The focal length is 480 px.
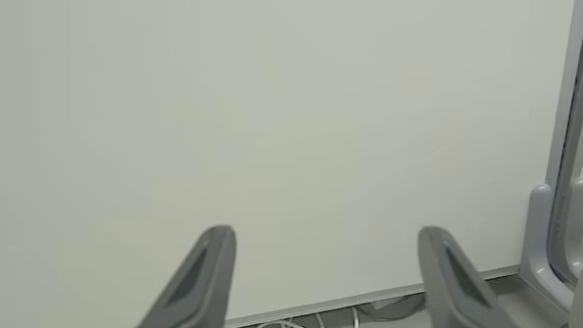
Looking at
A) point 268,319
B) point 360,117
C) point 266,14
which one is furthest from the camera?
point 268,319

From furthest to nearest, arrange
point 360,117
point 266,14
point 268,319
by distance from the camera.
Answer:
point 268,319, point 360,117, point 266,14

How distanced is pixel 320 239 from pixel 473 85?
339mm

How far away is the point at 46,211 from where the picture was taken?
687mm

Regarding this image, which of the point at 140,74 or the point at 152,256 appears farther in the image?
the point at 152,256

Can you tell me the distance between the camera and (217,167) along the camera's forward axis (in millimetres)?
703

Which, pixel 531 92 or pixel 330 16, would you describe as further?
pixel 531 92

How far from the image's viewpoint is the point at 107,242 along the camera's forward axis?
716 mm

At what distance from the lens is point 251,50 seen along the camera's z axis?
2.145 ft

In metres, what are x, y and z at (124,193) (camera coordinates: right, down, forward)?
(-0.231, 0.042, 0.694)

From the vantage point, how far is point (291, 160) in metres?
0.715

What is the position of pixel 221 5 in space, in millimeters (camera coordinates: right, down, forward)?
(-85, -198, 631)

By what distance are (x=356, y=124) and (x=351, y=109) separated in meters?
0.026

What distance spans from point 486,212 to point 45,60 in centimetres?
69.8

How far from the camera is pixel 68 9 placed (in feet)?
1.995

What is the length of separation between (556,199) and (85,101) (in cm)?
78.0

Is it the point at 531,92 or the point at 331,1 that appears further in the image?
the point at 531,92

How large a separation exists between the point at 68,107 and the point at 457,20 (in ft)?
1.760

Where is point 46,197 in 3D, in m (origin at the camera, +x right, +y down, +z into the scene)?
(-0.330, 0.046, 0.679)

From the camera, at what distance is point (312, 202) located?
0.745m

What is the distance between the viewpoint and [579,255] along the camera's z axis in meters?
0.857

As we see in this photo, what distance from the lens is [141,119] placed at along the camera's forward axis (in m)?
0.663

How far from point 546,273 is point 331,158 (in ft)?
1.561
